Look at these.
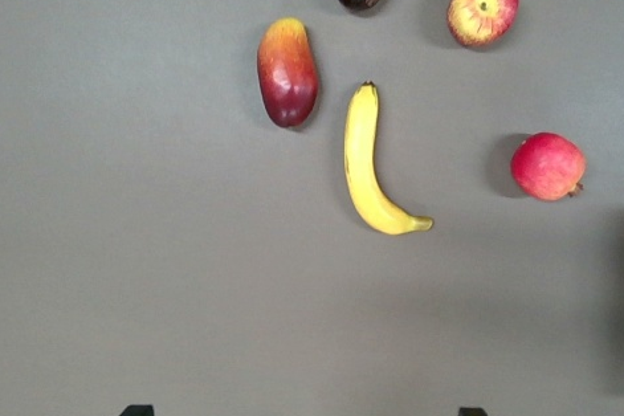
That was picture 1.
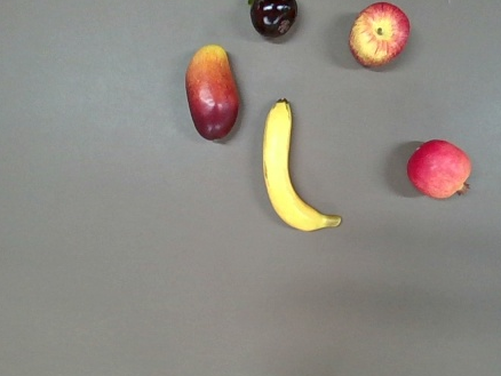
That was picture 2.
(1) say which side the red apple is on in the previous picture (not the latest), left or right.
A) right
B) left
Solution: A)
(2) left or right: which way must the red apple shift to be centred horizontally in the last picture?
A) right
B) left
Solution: B)
